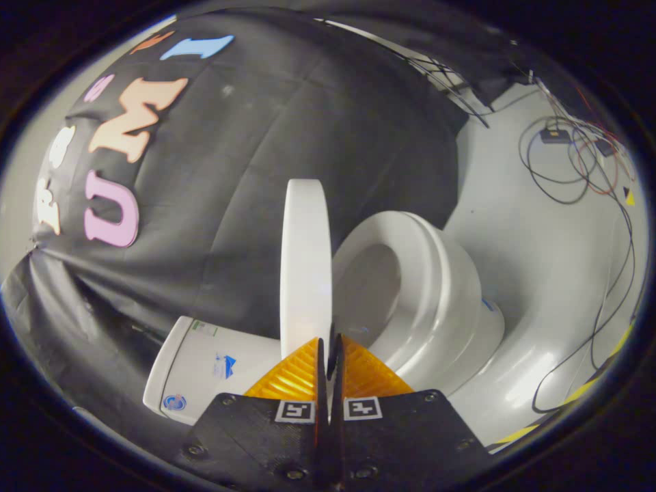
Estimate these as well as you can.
Q1. Give the depth of the toilet seat near column 426, row 273 relative to the camera. Reply in plain English.
A1. 22.9 centimeters, roughly.

Q2. What's the z-distance of pixel column 395, row 337 from the camera? Reply in plain English.
A2. Maybe 22.5 centimeters.

Q3. distance from camera to pixel column 155, row 309? Reply in plain English.
A3. Estimated at 64.9 centimeters.

Q4. Tell me how far into the scene pixel column 257, row 182 sits, measured from the camera. Reply in plain English.
A4. 61.1 centimeters or so.

Q5. Distance of pixel column 272, row 283 from the lens? Reply in plain English.
A5. Estimated at 76.4 centimeters.

Q6. From where this photo was taken, how far away is pixel column 229, row 354? Reply in plain English.
A6. I'd estimate 42.2 centimeters.

